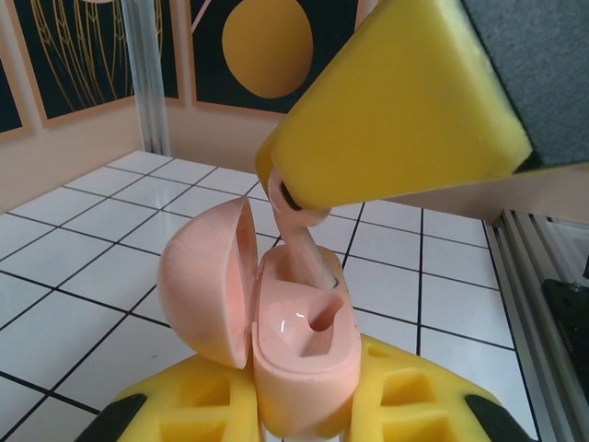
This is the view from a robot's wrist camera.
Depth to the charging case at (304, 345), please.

7.1 centimeters

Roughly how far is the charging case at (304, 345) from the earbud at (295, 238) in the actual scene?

2.3 centimeters

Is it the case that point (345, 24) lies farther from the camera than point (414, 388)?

yes

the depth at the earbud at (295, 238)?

8.1 centimeters

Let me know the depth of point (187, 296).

6.2 centimeters

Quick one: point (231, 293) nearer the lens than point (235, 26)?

yes

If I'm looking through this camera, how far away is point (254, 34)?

65.9 centimeters

